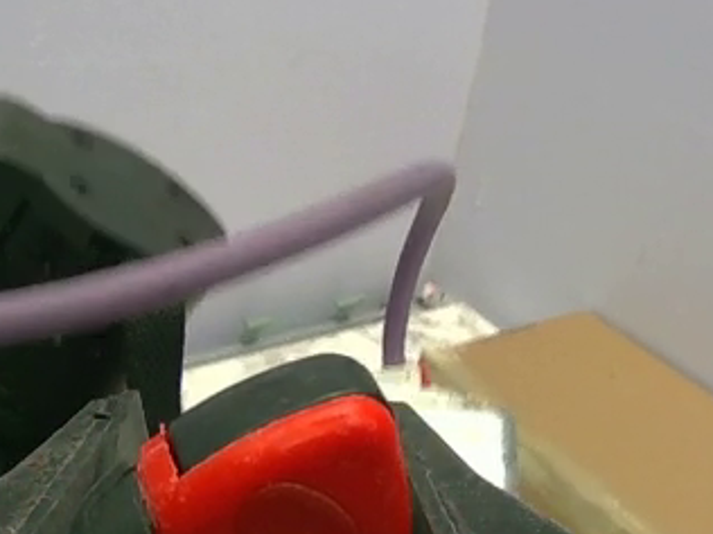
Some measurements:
Q1. I want the one farther from the camera, the point at x=118, y=339 or the point at x=576, y=197.
A1. The point at x=576, y=197

Q2. Work out how far the point at x=206, y=386 is from the camera's viewpoint.
A2. About 26.9in

Q3. Tell me how far into the scene the point at x=335, y=321 sits, measured from the camera.
A3. About 33.1in

Q4. Say how far the point at x=118, y=339 is from the point at x=335, y=321.
A4. About 25.7in

Q5. How far is the point at x=538, y=289 from where the picture was taken?
A5. About 31.9in

Q6. Now determine: the point at x=285, y=93 or the point at x=377, y=499, which is farther from the camera?
A6. The point at x=285, y=93

